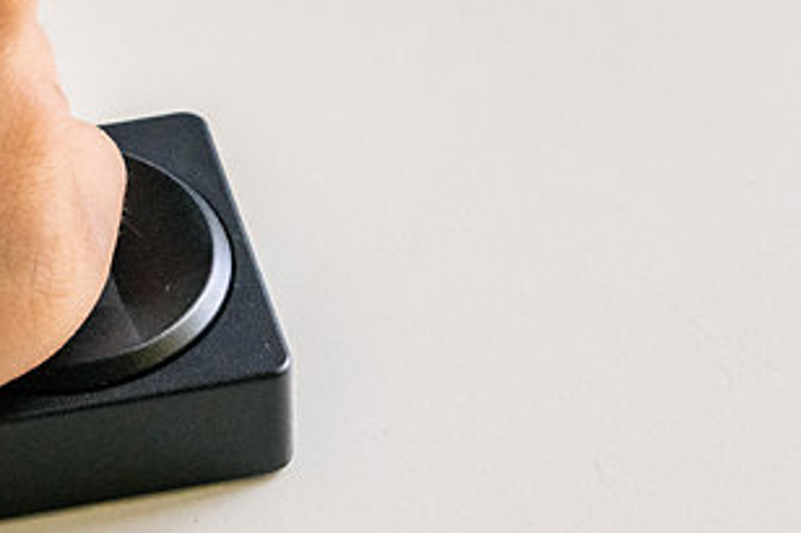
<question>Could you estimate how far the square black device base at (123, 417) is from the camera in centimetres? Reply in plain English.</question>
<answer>The camera is 51.3 cm from the square black device base at (123, 417).</answer>
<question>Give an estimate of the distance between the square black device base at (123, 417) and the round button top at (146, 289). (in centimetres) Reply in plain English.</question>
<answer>roughly 2.0 cm</answer>
